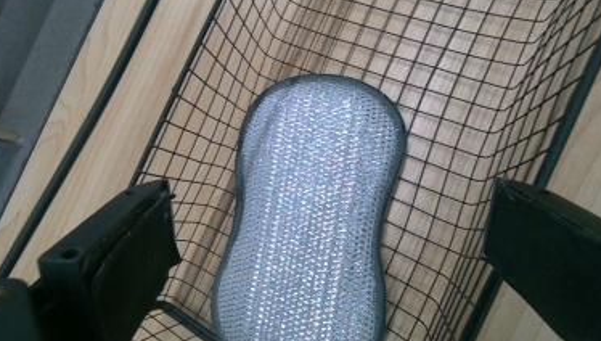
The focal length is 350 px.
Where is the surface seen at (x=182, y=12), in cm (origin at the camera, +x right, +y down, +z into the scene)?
(-9.2, -12.3, 26.9)

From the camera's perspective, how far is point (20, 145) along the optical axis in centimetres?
112.3

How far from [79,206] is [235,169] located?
0.151m

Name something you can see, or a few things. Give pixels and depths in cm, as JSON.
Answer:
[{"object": "basket", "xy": [513, 78], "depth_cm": 19.3}]

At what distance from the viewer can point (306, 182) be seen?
19.7 cm

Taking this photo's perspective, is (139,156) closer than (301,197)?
No

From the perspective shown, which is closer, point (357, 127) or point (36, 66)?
point (357, 127)

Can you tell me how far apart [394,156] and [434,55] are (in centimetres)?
6.8

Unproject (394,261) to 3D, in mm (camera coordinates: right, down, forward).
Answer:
(53, 51, 198)

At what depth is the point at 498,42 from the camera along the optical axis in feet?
0.644

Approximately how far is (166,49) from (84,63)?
3.43 inches

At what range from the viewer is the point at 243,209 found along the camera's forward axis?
8.20 inches

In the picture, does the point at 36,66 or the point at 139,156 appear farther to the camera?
the point at 36,66

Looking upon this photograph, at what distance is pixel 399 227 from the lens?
0.198 m

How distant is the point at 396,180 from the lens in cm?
19.5

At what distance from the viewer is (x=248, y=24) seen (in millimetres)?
247

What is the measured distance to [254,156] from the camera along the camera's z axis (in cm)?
21.0

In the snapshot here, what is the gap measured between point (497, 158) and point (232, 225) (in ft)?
0.533
